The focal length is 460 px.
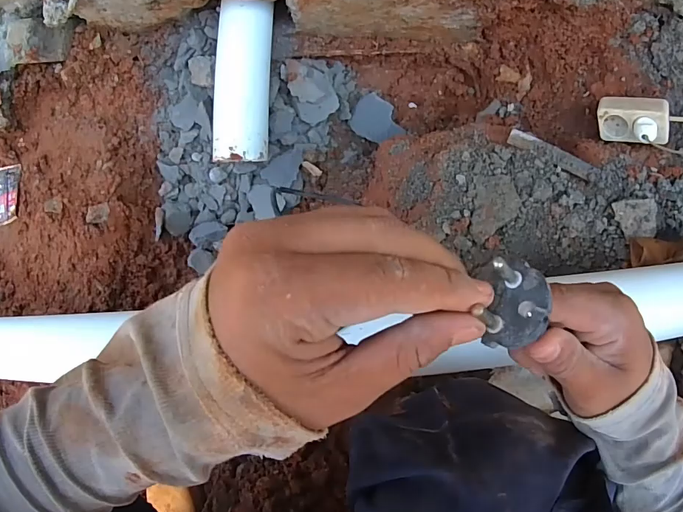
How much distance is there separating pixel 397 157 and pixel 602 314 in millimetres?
474

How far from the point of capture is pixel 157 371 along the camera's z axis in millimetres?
153

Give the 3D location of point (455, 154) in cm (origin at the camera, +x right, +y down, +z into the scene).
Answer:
(14.2, -12.8, 55.0)

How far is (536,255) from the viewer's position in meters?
0.540

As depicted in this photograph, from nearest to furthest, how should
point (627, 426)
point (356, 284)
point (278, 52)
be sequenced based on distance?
point (356, 284)
point (627, 426)
point (278, 52)

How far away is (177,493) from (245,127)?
1.814 feet

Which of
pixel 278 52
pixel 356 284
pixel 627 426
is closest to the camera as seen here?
pixel 356 284

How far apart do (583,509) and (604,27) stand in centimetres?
65.0

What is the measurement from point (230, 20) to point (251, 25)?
45mm

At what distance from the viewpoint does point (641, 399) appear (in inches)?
7.63

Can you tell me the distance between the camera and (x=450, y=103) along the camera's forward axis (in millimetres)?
806

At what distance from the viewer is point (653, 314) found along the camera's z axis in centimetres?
48.7

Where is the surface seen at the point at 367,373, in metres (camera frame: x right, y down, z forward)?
(0.008, 0.040, 0.150)

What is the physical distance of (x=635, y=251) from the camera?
0.486m

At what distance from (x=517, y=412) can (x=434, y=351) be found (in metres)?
0.156

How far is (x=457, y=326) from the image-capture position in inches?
6.03

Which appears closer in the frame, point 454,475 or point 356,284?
point 356,284

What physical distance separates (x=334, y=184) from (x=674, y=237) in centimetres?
53.7

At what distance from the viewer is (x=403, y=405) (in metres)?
0.323

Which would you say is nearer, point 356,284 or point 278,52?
point 356,284

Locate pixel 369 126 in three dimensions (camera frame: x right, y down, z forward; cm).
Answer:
(4.8, -23.7, 80.9)

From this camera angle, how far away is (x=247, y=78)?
0.642m
